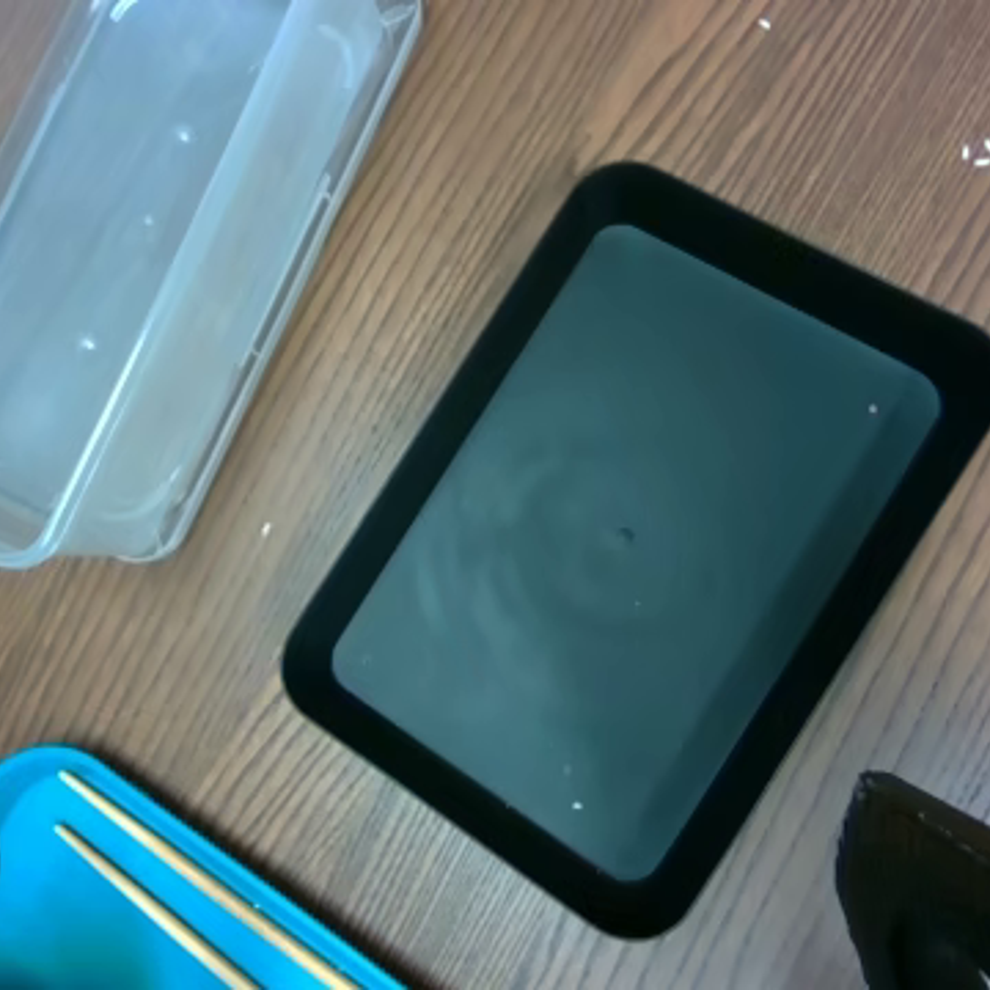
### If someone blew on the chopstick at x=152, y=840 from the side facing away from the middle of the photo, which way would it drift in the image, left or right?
Right.

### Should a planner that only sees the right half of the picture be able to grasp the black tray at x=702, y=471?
Yes.

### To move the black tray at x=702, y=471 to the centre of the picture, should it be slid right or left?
Left.

